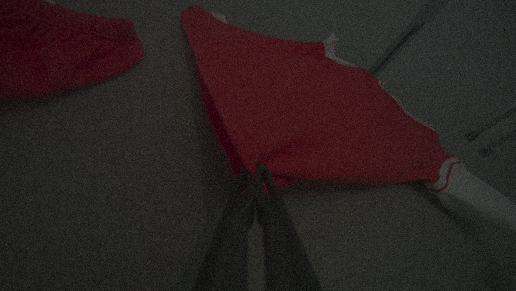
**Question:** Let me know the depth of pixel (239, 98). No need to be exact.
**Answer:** about 19 cm

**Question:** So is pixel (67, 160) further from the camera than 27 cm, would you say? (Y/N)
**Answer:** N

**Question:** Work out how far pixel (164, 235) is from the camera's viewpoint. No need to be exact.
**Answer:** about 12 cm

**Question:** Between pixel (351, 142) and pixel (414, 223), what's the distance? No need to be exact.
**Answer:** about 12 cm

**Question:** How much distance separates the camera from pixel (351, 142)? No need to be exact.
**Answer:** about 22 cm

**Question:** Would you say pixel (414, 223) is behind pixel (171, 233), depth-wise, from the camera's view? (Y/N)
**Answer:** Y

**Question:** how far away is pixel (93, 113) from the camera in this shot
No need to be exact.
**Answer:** about 15 cm

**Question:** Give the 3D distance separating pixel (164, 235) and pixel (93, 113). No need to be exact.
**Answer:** about 11 cm

